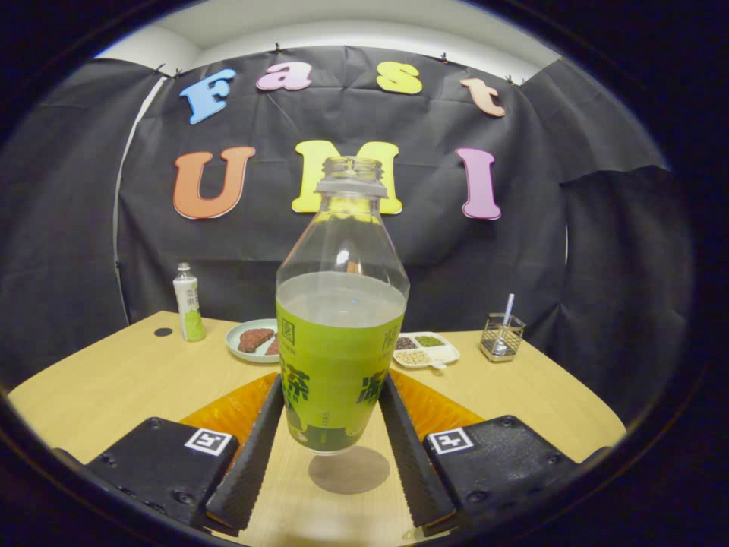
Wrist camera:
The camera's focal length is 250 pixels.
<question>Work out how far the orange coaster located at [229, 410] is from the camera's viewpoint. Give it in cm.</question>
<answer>8.4 centimetres</answer>
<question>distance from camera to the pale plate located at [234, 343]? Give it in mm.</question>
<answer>461 millimetres</answer>
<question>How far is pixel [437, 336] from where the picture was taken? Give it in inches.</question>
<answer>23.0 inches</answer>
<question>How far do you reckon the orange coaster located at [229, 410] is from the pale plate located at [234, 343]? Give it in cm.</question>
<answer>44.8 centimetres</answer>
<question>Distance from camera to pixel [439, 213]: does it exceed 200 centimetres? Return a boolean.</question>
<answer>false</answer>
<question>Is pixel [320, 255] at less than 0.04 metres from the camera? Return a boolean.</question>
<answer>false</answer>
